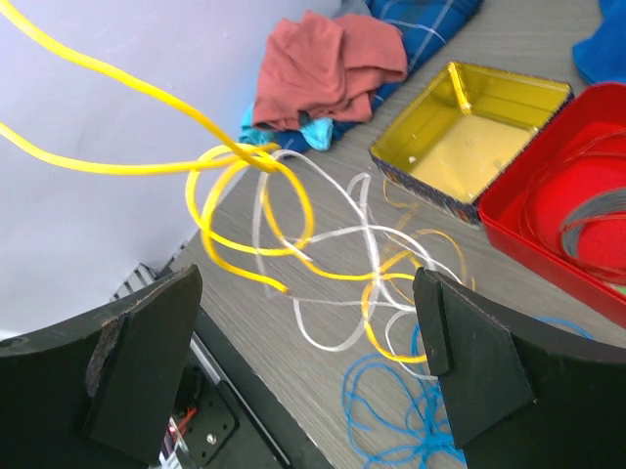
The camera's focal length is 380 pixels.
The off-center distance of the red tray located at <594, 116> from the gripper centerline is 11.7 inches to the right.
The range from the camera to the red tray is 15.8 inches.
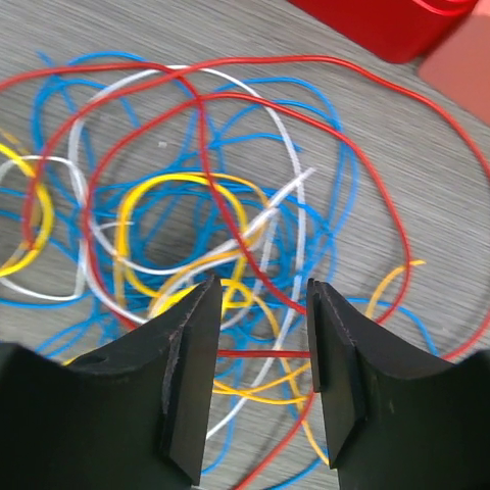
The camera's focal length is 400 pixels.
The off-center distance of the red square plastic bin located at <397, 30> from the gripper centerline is 2.8 inches to the right.
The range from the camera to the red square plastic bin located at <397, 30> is 8.6 inches.
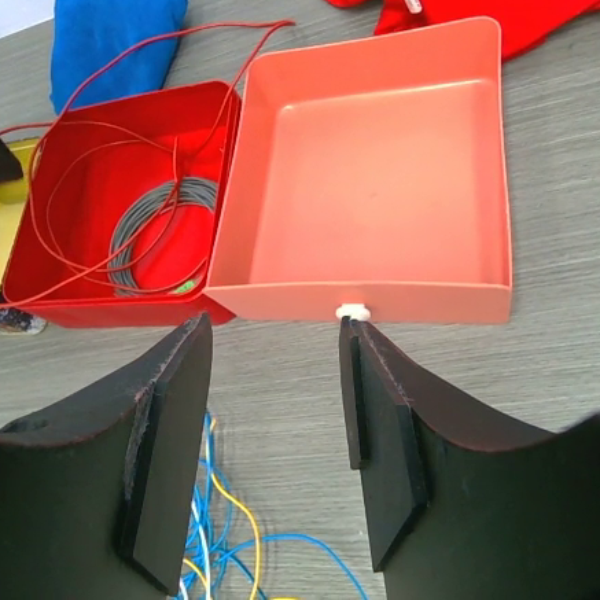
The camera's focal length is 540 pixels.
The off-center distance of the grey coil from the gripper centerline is 2.9 inches to the left.
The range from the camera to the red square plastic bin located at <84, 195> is 19.8 inches.
